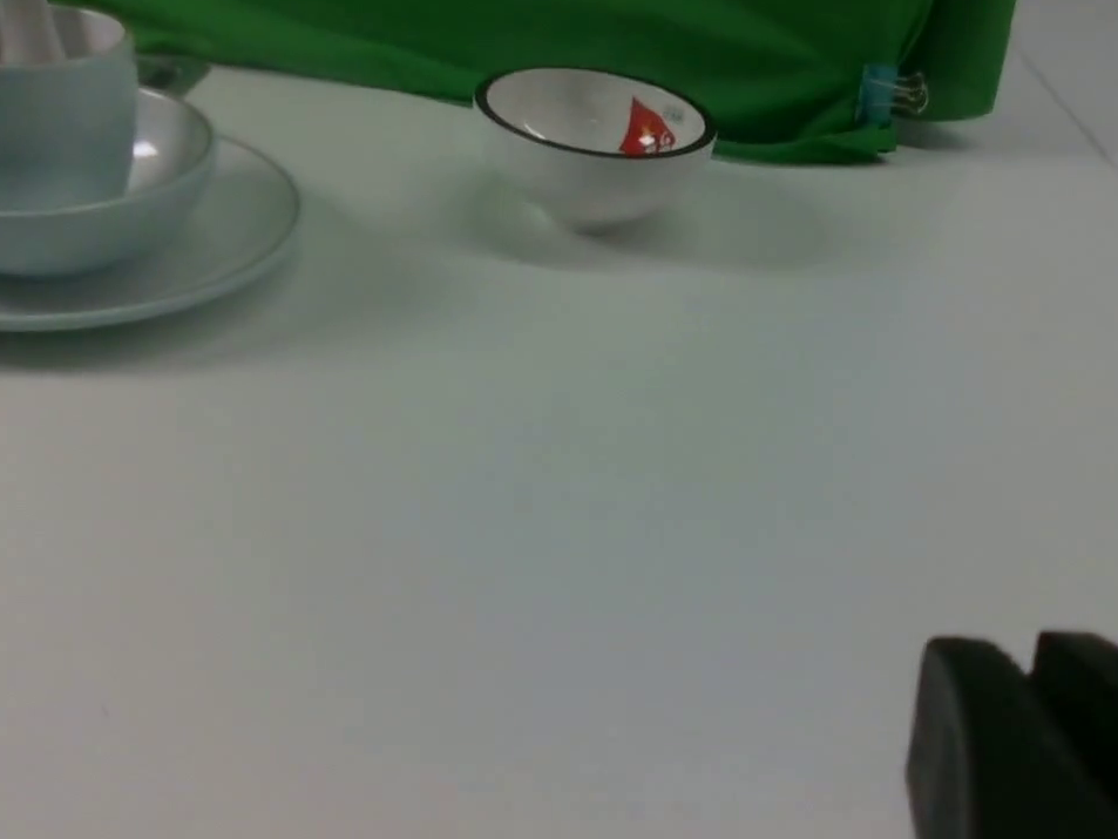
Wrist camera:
How far should the jaws open to grab the bowl at (600, 115)?
=> approx. 10 cm
